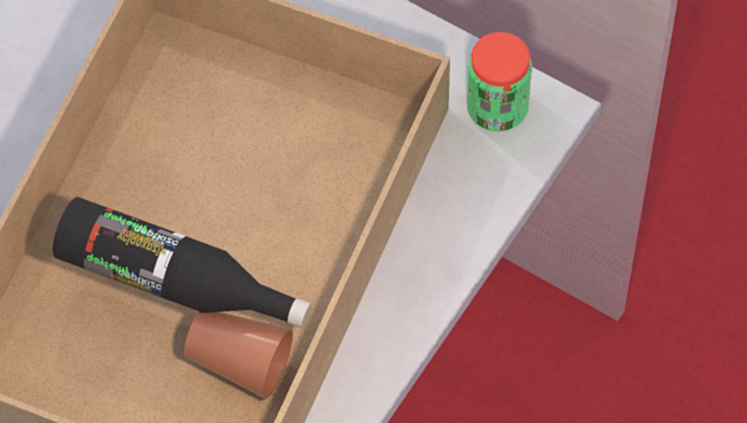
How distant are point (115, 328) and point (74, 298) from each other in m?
0.064

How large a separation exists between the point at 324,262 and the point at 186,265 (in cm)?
21.2

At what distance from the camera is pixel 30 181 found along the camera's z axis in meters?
3.026

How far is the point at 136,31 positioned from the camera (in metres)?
3.220

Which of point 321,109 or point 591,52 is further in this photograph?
point 591,52

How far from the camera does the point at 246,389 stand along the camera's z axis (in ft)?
9.891

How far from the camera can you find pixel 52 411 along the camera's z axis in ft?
9.856

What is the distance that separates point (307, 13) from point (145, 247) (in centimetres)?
36.8

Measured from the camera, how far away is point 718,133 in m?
4.169

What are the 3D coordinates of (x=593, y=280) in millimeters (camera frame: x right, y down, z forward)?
(334, 105, 3952)

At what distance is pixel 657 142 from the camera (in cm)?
416.2

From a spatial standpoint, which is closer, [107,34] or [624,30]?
[107,34]

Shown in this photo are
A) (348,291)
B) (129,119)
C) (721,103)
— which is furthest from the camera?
(721,103)

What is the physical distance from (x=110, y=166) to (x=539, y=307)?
3.484 ft

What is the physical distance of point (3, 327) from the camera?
3.056m

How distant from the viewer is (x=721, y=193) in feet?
13.508

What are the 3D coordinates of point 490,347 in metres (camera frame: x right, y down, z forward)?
(0.179, 0.209, 3.995)
